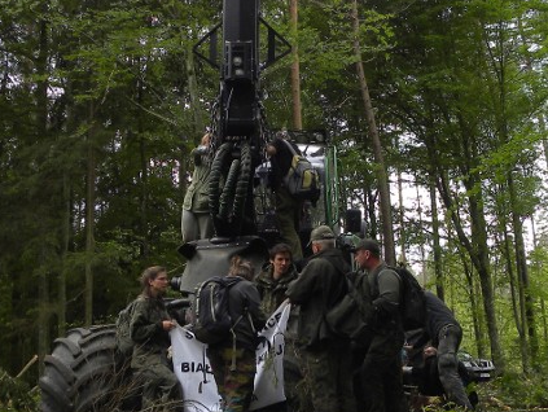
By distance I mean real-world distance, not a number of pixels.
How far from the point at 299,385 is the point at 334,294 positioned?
3.06 ft

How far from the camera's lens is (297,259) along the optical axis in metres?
8.11

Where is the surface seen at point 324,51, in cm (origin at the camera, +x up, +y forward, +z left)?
(318, 1693, -104)

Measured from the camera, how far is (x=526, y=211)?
65.7ft

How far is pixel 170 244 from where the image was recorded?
1918cm

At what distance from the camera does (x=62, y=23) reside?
15677 millimetres

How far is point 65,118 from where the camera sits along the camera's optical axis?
18.8 m

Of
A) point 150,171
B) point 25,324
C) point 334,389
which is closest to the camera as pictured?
point 334,389

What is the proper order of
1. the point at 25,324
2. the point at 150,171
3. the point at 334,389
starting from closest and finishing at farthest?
the point at 334,389 < the point at 25,324 < the point at 150,171

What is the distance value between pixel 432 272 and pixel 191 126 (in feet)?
46.0

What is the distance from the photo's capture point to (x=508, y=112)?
18818 millimetres

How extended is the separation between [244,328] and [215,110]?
2.25m

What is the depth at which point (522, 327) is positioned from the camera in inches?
830

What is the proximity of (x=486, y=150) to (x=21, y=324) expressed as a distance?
11.5m

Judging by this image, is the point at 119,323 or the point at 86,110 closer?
the point at 119,323

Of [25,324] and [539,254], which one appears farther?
[539,254]

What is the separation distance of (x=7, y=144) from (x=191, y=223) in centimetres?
1143

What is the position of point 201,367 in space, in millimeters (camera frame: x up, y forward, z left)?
(-1387, 7331, 621)

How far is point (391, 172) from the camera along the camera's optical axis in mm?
24422

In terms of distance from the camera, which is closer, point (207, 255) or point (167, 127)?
point (207, 255)

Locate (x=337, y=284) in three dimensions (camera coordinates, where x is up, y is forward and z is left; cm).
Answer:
(-64, 682, -52)

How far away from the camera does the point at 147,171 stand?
20.3 m

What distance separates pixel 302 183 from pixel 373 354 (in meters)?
1.90
